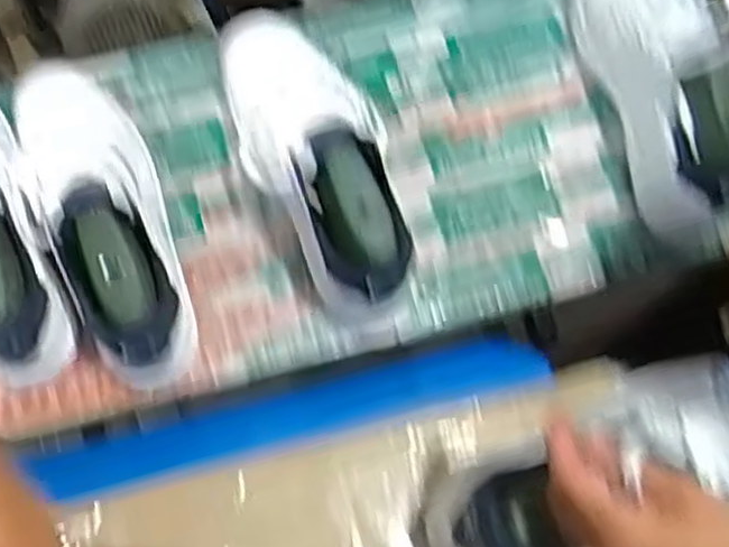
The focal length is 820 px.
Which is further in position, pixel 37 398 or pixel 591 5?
pixel 591 5

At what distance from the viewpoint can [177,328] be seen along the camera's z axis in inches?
24.22

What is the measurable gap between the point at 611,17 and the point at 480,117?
0.13 metres

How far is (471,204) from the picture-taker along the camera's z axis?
74.3cm

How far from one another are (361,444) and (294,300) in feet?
0.52

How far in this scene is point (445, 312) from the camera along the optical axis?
71.4 cm

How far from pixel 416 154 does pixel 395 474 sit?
1.008 feet

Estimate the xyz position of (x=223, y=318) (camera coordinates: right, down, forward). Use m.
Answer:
(-0.119, 0.038, 0.686)

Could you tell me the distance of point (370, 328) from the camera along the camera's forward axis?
0.68 metres

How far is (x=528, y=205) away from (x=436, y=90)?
14.1cm

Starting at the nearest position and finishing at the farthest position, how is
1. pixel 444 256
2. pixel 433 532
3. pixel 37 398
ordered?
pixel 433 532, pixel 37 398, pixel 444 256

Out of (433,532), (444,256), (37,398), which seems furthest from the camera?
(444,256)

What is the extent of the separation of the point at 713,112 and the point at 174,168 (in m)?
0.43

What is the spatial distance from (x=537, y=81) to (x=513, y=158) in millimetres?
84

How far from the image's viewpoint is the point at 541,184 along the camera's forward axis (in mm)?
748

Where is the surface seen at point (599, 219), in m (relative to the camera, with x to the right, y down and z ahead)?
(0.202, -0.046, 0.746)

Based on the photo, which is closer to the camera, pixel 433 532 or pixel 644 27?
pixel 433 532

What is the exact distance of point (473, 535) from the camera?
491 millimetres

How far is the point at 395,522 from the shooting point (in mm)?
562

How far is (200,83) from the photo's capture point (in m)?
0.75

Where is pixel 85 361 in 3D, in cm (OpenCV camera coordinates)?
(-22.7, 7.2, 65.0)

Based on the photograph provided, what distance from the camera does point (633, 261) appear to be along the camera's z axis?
0.74 m
